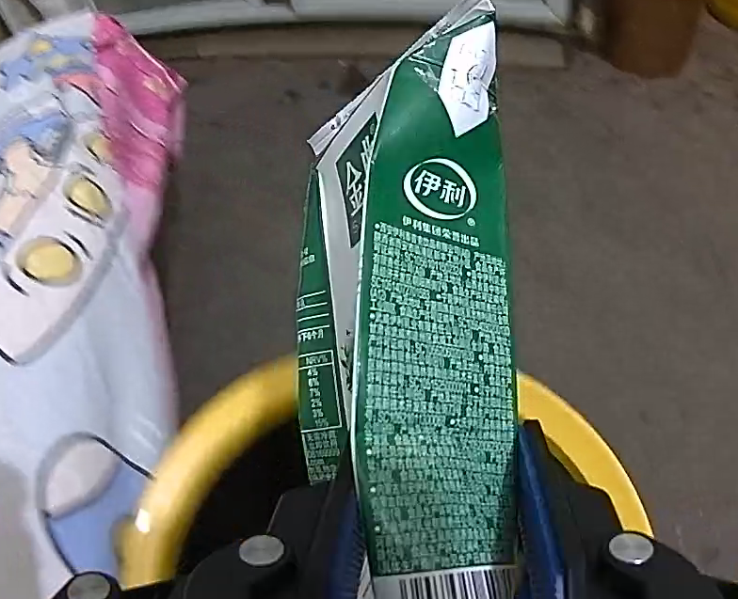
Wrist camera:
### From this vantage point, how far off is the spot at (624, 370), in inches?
30 in

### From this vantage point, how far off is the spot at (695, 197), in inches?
35 in

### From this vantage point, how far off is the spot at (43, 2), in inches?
57 in

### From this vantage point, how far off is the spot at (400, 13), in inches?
44 in

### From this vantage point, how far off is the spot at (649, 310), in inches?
32 in

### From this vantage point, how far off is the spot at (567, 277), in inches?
34 in

